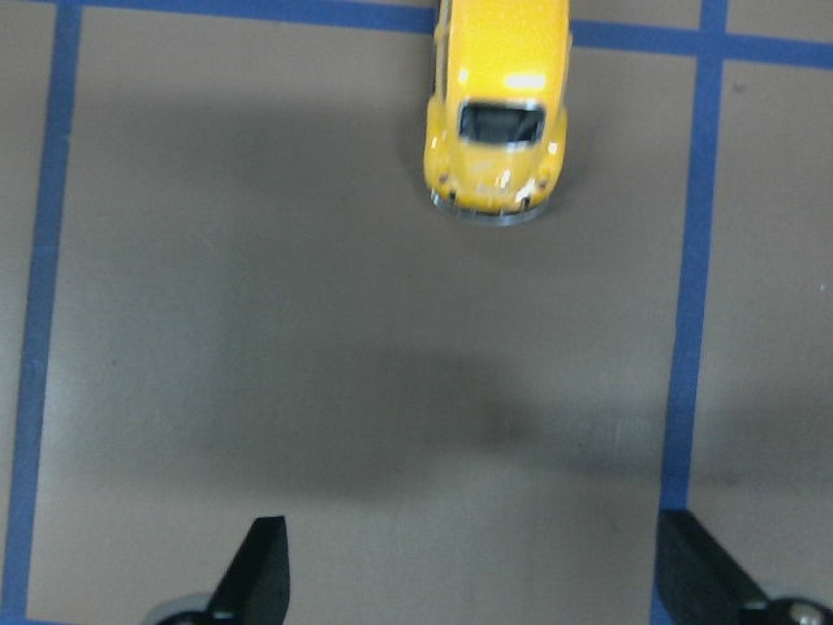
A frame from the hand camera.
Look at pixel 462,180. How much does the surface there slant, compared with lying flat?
65°.
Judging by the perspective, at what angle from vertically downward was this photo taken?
1°.
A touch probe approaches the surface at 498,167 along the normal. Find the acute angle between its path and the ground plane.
33°.
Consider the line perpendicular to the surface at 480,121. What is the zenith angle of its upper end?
34°.
